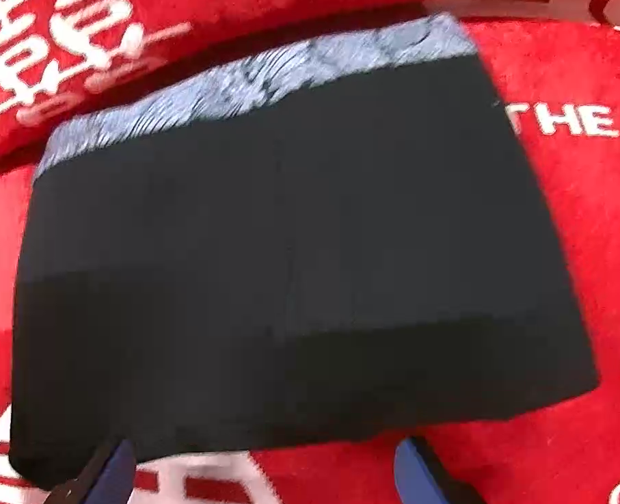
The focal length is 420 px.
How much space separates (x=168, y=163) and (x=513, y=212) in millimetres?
158

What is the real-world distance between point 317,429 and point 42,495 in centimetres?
27.2

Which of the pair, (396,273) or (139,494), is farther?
(139,494)

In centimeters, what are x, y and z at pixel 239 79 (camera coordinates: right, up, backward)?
(-3.5, 9.3, -21.0)

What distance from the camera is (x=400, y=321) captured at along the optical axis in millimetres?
145

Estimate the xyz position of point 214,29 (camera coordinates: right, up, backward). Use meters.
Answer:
(-0.064, 0.168, -0.275)

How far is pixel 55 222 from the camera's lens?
202 millimetres

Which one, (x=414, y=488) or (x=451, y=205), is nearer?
(x=414, y=488)

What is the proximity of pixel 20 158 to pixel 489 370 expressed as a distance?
1.503 feet

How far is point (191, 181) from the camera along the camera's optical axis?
0.628ft

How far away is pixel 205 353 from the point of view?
15.9 cm

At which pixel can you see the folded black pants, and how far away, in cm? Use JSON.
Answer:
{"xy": [294, 290], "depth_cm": 15.8}

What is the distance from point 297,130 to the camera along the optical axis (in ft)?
0.62

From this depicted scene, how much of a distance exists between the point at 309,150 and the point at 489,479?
18.0cm

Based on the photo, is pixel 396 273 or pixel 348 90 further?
pixel 348 90

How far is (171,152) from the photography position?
7.89 inches

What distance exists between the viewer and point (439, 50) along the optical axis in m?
0.18

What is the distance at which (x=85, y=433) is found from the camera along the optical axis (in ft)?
0.52
